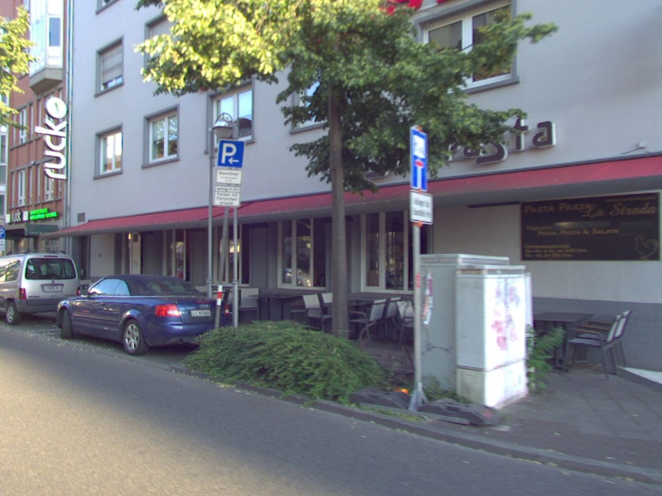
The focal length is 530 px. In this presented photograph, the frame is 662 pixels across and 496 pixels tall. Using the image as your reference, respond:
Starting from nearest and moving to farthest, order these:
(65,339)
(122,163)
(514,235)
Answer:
1. (514,235)
2. (65,339)
3. (122,163)

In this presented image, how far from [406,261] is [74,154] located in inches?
607

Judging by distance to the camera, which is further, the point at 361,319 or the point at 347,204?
the point at 361,319

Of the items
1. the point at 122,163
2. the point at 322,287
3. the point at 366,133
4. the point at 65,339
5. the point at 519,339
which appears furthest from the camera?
the point at 122,163

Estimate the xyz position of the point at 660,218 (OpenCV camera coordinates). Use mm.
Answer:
(4799, -422, 8322)

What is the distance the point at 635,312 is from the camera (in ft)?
27.5

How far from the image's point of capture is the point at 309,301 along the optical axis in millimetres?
12436

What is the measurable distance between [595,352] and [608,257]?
1.46 metres

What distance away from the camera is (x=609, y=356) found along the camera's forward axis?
8.69 meters

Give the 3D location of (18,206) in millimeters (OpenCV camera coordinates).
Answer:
(-14784, -1922, 23958)

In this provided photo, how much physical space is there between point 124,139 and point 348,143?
40.6ft

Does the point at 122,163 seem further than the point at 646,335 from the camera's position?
Yes

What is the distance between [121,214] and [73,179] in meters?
4.03

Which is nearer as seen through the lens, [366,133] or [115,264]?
[366,133]

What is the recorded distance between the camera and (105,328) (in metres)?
9.30

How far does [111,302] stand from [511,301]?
6.77 m

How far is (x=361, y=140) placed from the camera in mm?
8549

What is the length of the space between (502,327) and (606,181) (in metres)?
2.47

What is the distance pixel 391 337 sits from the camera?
10963mm

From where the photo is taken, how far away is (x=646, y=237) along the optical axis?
840cm

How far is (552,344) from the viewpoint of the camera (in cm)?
660

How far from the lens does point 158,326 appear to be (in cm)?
852

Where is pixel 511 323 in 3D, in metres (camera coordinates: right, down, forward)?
(1.98, 0.81, 6.13)
